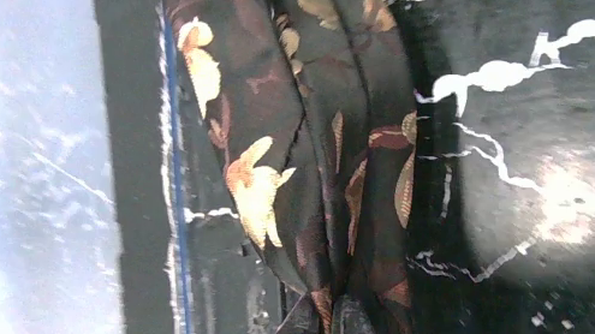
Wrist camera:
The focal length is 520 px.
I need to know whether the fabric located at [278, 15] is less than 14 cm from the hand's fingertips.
Yes

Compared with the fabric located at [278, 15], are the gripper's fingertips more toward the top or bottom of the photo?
Bottom

